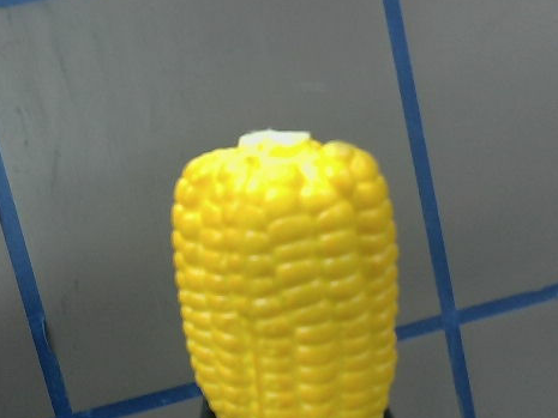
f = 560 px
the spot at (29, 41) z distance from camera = 30 cm.
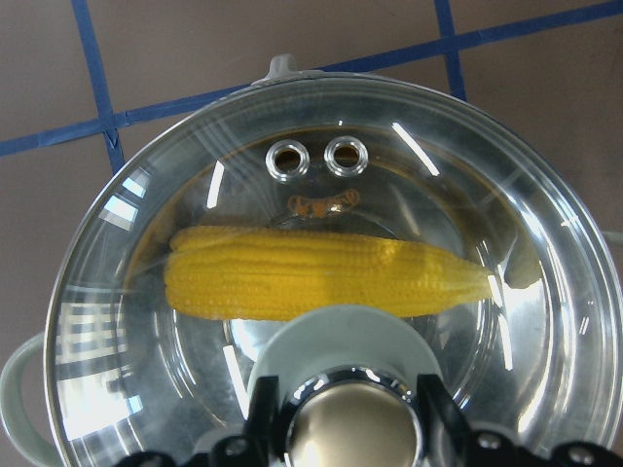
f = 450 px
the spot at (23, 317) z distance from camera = 32 cm.
